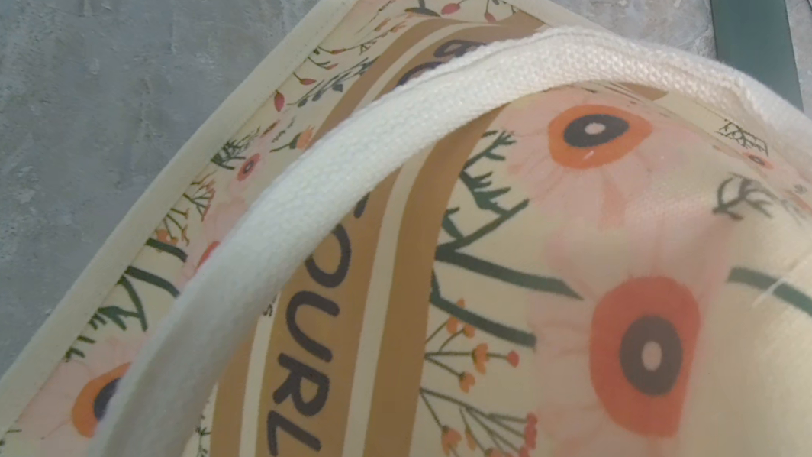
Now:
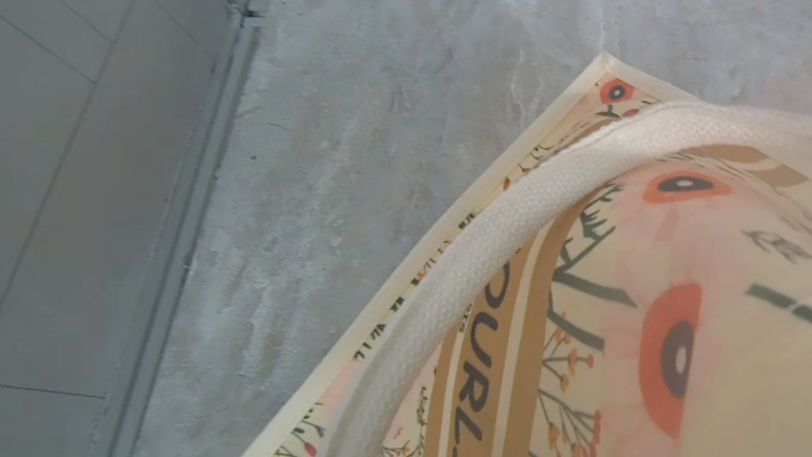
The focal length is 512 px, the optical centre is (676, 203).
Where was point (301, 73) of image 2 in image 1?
out of view
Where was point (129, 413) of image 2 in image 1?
out of view
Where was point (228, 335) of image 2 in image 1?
out of view
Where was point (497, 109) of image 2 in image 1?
[247, 4]
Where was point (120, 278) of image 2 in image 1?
out of view
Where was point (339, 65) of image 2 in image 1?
out of view
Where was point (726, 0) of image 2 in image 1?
out of view
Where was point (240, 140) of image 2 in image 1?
out of view
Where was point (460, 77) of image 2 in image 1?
out of view
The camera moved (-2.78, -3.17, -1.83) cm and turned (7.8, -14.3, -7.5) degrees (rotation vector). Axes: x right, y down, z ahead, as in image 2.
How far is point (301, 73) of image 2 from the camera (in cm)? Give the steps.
Same point in image 1: out of view, so can't triangulate
Estimated depth ≈ 46.2 cm
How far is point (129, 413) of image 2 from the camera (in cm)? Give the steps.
Same point in image 1: out of view, so can't triangulate
Estimated depth ≈ 36.6 cm
